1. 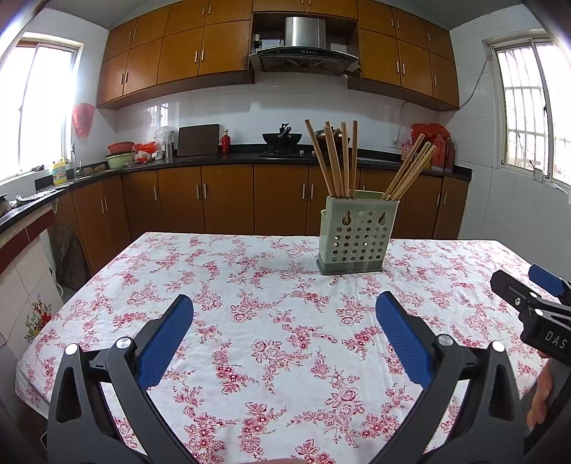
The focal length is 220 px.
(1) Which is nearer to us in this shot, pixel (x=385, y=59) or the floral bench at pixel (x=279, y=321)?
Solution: floral bench at pixel (x=279, y=321)
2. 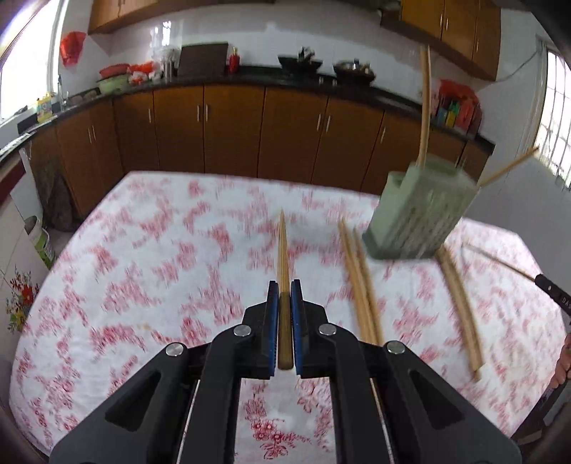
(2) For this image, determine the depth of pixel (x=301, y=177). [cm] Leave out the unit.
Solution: 150.3
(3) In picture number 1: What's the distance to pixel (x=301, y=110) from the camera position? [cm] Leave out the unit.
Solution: 180.2
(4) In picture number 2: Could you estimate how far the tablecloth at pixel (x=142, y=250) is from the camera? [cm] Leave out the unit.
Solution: 23.7
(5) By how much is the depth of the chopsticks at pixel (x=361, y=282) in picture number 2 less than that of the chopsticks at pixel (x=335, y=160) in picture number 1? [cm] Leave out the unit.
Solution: 4.3
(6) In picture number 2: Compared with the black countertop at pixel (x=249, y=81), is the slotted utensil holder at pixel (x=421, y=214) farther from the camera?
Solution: No.
